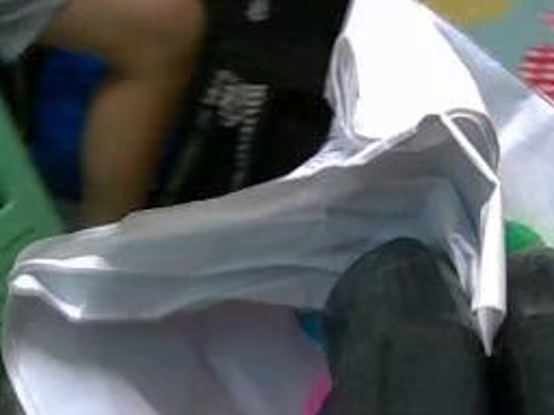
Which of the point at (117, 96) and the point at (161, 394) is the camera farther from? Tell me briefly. The more distant is the point at (117, 96).
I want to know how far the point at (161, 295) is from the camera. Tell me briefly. About 11.7 centimetres.
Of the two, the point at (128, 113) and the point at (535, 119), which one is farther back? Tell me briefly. The point at (128, 113) is further away.
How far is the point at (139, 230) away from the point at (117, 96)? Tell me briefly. Somewhere around 95.1 centimetres.
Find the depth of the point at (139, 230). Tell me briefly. 11.7 centimetres, roughly.
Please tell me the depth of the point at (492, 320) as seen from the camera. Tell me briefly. It's roughly 7.7 centimetres from the lens.
